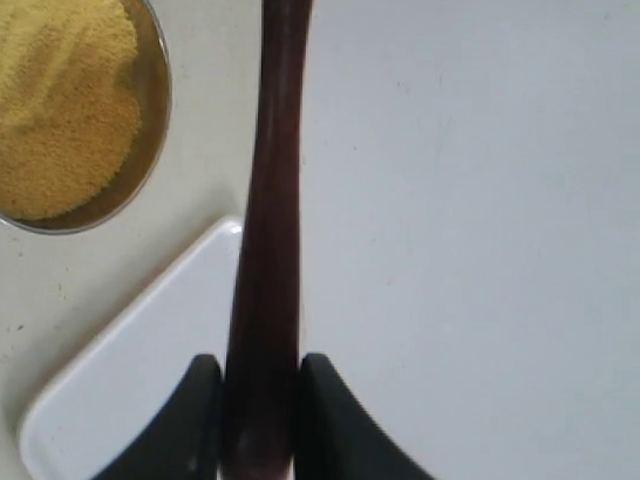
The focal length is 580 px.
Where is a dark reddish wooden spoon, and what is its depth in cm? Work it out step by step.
Pixel: (263, 340)
Endpoints: (242, 239), (300, 243)
Apparent size = √((300 - 242)² + (243 - 239)²) = 58 px
Physical size ≈ 1.1 cm
Distance = focal length · physical size / apparent size = 580 · 1.1 / 58 = 11.0 cm
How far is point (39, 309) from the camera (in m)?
0.362
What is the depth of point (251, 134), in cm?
53.1
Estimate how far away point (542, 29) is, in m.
0.436
